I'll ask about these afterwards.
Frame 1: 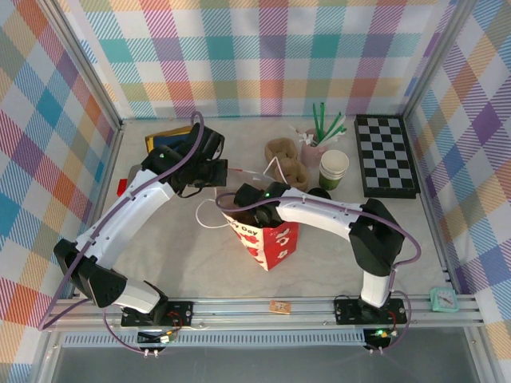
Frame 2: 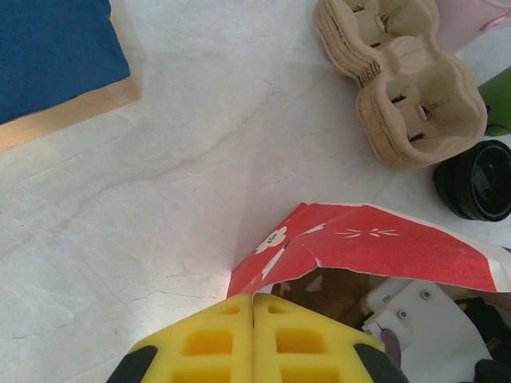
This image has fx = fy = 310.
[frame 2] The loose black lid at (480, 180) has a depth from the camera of 35.7 centimeters.
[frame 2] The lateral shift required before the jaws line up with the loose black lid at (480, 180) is 26.4 centimeters right.
